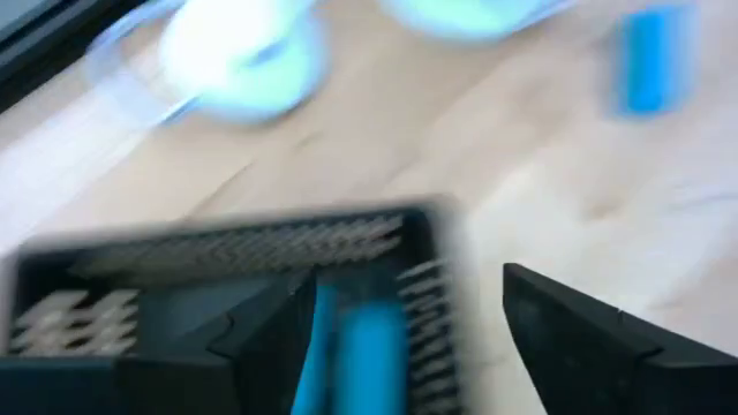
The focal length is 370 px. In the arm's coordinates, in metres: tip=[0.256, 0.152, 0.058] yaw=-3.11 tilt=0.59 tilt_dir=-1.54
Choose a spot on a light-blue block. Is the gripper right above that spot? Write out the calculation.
Light-blue block: at (369, 345)
Going straight down, the gripper lands at: (396, 286)
Error right in the picture ≈ -0.012 m
Error up in the picture ≈ -0.025 m
Picture right, in the arm's axes = (cos(yaw), sin(yaw)) = (cos(-3.11), sin(-3.11)) = (-1.000, -0.032)
Picture up, in the arm's axes = (-sin(yaw), cos(yaw)) = (0.032, -1.000)
Move = error right × picture right + error up × picture up = -0.012 × (-1.000, -0.032) + (-0.025) × (0.032, -1.000) = (0.011, 0.025) m
New position = tip + move = (0.256, 0.152) + (0.011, 0.025) = (0.267, 0.177) m
Distance to move = √(0.011² + 0.025²) = 0.027 m
Lined up (within 0.02 m)? 0.027 ≥ 0.02, so no
